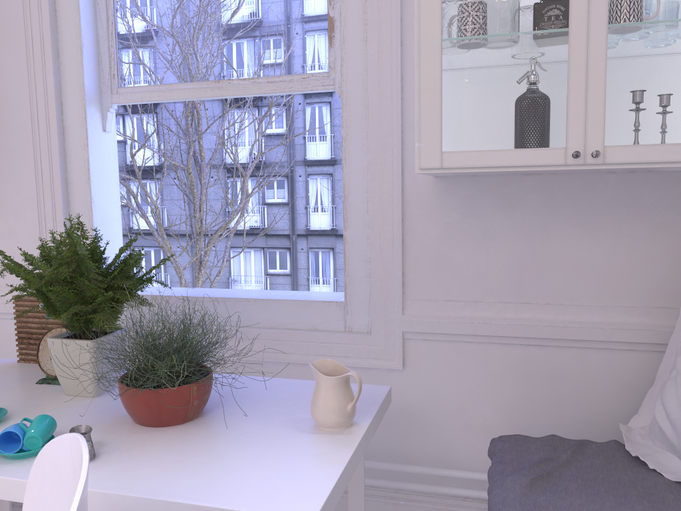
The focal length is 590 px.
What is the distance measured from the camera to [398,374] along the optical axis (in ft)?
6.63

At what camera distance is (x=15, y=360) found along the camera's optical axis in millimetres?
2084

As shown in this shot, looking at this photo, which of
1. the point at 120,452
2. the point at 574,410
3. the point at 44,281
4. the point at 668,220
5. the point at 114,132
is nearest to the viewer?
the point at 120,452

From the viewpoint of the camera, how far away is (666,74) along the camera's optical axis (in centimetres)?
136

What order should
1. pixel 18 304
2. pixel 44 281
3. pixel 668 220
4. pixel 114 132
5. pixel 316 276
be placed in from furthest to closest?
1. pixel 316 276
2. pixel 114 132
3. pixel 18 304
4. pixel 668 220
5. pixel 44 281

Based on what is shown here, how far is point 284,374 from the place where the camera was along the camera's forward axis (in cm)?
213

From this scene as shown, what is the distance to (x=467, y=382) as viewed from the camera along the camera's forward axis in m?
1.96

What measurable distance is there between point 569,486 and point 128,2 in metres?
2.25

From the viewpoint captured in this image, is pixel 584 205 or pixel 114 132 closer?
pixel 584 205

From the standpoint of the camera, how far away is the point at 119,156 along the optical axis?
6.03 metres

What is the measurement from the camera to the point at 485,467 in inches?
77.7

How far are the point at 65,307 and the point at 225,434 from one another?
0.60m

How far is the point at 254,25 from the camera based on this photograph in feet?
7.13

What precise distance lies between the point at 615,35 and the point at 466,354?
1041mm

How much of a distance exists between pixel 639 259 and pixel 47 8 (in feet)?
7.43

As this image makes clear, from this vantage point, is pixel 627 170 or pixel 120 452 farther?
pixel 627 170

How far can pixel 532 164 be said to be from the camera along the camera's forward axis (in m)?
1.46

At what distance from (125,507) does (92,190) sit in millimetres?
1499

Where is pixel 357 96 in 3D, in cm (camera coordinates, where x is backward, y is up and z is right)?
(-199, 54, 6)

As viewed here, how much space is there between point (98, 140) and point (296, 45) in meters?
0.88

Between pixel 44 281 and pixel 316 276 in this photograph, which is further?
pixel 316 276

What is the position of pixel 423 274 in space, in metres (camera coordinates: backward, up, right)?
(-1.96, -0.06, 0.28)

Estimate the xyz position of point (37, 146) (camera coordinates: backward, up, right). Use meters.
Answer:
(-2.30, 0.42, -1.18)
